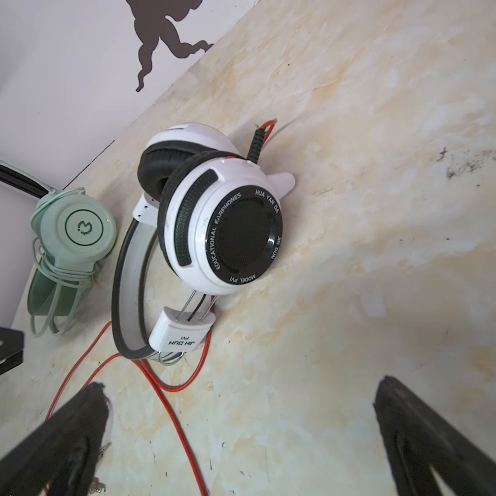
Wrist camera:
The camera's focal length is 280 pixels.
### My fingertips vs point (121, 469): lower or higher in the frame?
The fingertips are higher in the frame.

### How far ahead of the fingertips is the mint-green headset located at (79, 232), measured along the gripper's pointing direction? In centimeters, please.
Approx. 30.5 centimeters.

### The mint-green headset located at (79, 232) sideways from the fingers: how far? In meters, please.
About 0.229 meters to the left, I think.

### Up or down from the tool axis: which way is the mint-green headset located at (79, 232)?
The gripper should go down.

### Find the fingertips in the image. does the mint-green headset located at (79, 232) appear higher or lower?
In the image, the mint-green headset located at (79, 232) appears higher than the fingertips.

